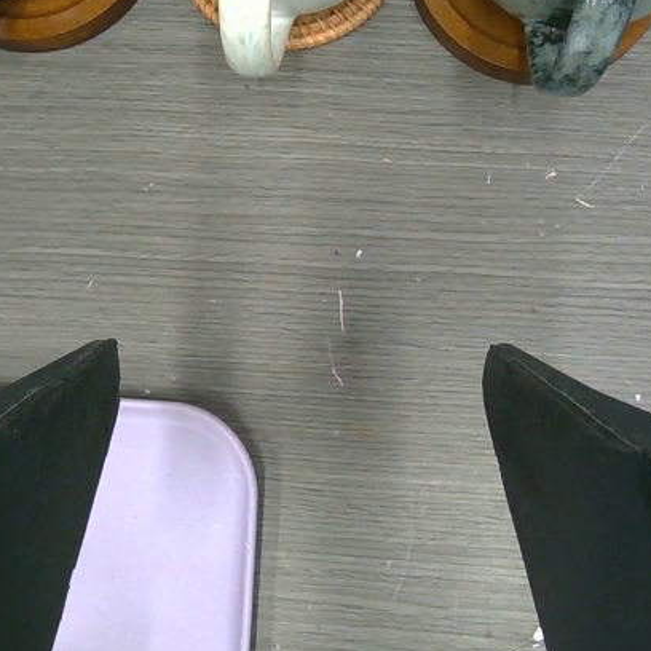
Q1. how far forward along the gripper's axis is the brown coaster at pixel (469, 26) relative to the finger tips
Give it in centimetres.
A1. Approximately 16.7 cm.

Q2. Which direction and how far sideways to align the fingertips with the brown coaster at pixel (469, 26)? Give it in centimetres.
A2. I'd say 7.0 cm to the right.

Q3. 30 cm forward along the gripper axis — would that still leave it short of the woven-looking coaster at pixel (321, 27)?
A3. No.

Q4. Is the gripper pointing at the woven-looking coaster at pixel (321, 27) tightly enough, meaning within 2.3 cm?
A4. Yes.

